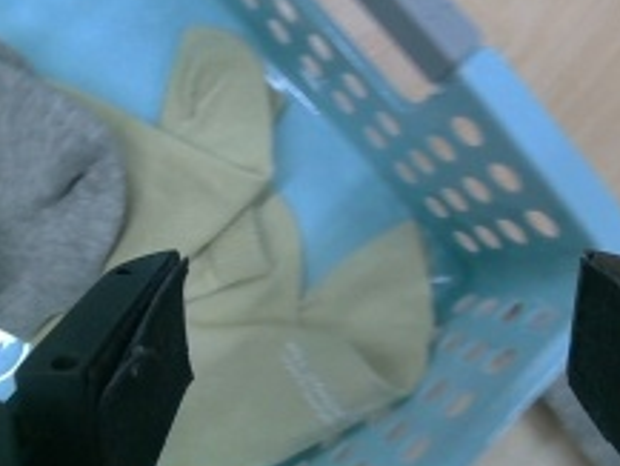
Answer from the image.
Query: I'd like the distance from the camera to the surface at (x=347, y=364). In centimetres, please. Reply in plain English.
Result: It's 17.9 cm away.
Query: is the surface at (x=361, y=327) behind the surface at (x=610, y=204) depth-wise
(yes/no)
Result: Yes
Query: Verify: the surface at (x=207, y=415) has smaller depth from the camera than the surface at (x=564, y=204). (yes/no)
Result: No
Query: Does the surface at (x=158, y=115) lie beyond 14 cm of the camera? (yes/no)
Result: Yes
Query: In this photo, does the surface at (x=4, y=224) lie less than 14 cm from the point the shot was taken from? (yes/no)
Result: No
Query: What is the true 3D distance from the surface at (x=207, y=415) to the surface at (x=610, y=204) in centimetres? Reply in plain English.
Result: Looks like 13.1 cm.
